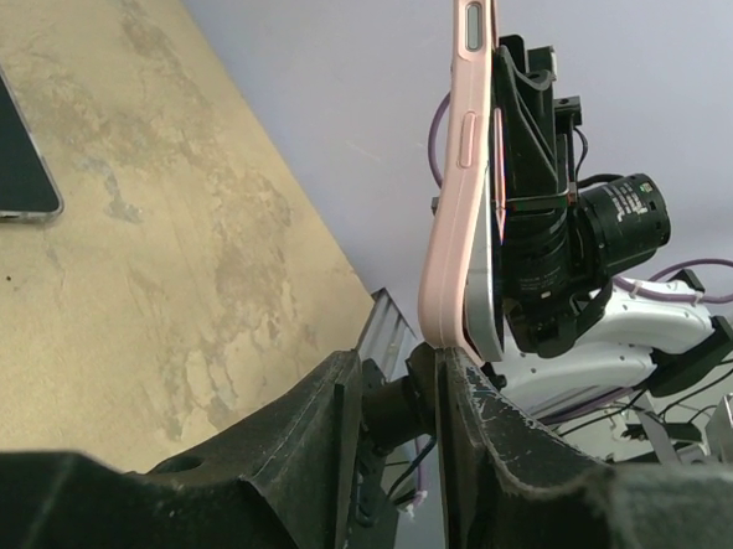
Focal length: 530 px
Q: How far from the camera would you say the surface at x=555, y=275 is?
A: 13.8 in
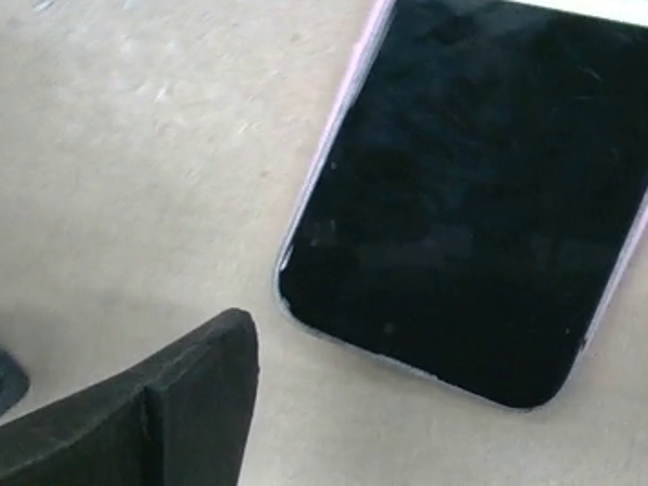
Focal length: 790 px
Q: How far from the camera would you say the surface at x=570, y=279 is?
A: 6.8 in
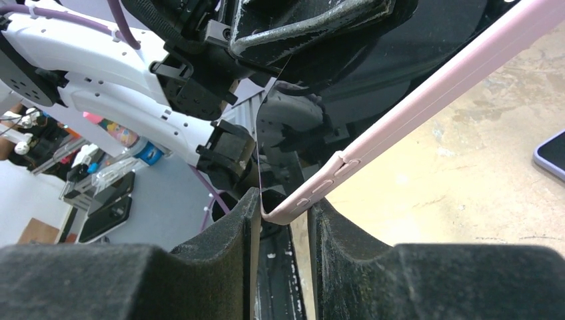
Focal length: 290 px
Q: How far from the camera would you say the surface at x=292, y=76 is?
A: 5.6 in
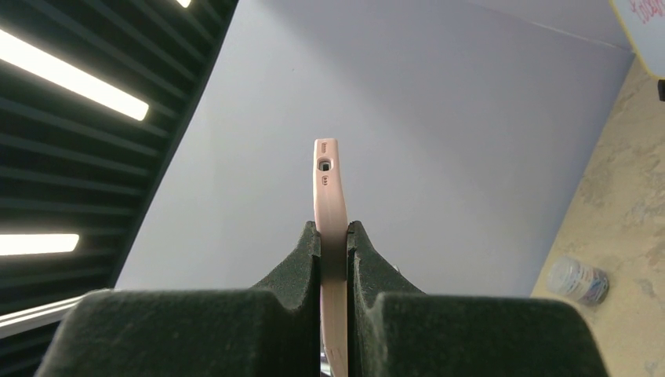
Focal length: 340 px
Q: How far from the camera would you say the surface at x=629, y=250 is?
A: 17.8 in
